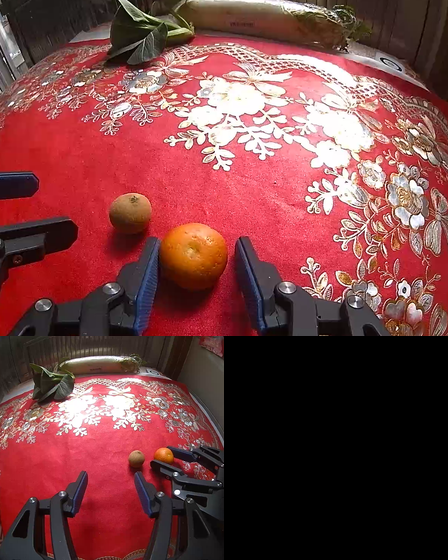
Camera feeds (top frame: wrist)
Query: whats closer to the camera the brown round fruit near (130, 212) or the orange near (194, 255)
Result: orange
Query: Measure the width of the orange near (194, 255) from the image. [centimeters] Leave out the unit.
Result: 3.2
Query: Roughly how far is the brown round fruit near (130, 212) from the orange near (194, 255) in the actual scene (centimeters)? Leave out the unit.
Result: 4.6
